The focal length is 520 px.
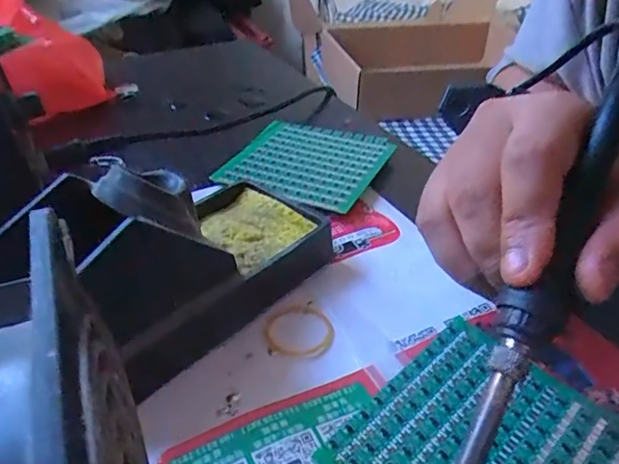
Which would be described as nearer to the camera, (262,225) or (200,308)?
(200,308)

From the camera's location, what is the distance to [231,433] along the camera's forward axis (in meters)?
0.196

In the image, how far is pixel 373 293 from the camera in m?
0.270

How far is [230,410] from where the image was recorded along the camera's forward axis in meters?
0.210

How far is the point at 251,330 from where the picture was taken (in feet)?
0.810

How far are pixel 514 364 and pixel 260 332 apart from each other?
117 millimetres

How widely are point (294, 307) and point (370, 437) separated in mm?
83

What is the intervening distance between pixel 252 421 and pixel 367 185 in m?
0.179

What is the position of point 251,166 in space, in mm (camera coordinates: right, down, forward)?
(-40, -44, 356)

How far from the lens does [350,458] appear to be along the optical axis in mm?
187

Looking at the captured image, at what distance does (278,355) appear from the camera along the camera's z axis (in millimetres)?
234

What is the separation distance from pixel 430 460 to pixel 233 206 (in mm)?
172

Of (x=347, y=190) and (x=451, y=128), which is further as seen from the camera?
(x=451, y=128)

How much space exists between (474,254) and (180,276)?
11.8 centimetres

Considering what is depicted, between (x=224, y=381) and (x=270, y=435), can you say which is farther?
(x=224, y=381)

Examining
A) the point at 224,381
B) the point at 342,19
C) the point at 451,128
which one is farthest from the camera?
the point at 342,19

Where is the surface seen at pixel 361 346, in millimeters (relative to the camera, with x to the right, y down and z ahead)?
(23, 52, 238)

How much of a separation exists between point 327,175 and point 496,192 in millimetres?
167

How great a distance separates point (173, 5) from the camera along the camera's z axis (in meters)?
1.505

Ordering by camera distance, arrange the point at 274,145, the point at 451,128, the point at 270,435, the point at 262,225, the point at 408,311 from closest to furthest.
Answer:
the point at 270,435, the point at 408,311, the point at 262,225, the point at 274,145, the point at 451,128

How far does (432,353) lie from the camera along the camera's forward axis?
22.4cm

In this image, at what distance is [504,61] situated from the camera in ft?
1.387

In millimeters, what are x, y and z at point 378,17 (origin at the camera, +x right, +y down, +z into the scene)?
(185, -575, 1394)
